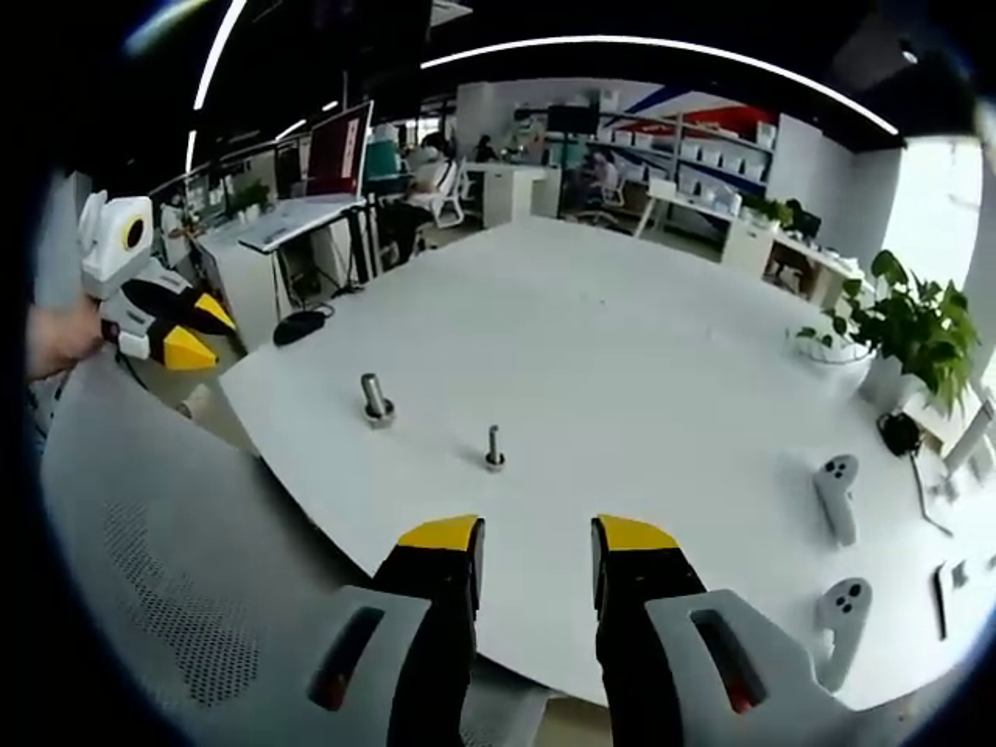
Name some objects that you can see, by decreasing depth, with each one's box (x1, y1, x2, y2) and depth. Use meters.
- computer monitor: [546, 106, 599, 135], 3.389 m
- white desk: [465, 162, 560, 229], 3.365 m
- green potted plant: [741, 195, 792, 230], 2.371 m
- white office chair: [408, 159, 465, 229], 2.322 m
- computer monitor: [305, 101, 374, 198], 0.594 m
- black computer mouse: [272, 310, 327, 347], 0.489 m
- white desk: [221, 218, 984, 708], 0.441 m
- metal bolt: [361, 374, 394, 426], 0.347 m
- metal bolt: [486, 425, 506, 472], 0.315 m

